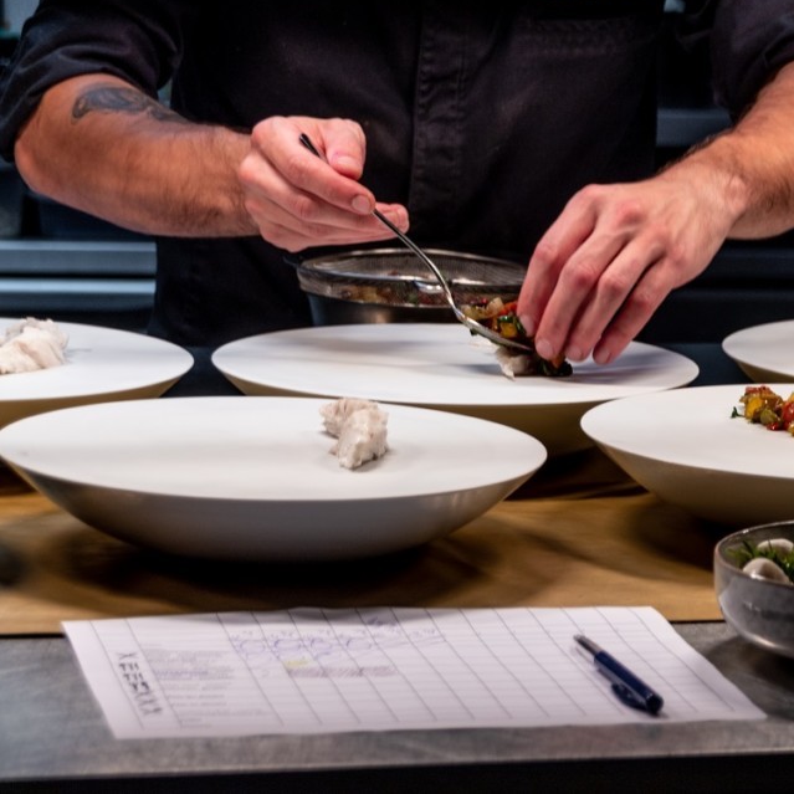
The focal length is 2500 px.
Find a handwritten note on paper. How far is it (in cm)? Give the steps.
Location: (388, 674)
Edge pixels: (83, 669), (759, 715)
Apparent span = √((759 − 83)² + (715 − 669)²) = 678 px
True span ≈ 30.6 cm
Depth = focal length × true span / apparent span = 2500 × 30.6 / 678 = 112.8 cm
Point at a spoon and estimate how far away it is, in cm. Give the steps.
Location: (435, 272)
Edge pixels: (301, 136), (522, 352)
Apparent span = √((522 − 301)² + (352 − 136)²) = 309 px
True span ≈ 20.0 cm
Depth = focal length × true span / apparent span = 2500 × 20.0 / 309 = 161.8 cm
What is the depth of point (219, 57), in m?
2.110
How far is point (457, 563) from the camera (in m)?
1.304
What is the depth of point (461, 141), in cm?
211.1
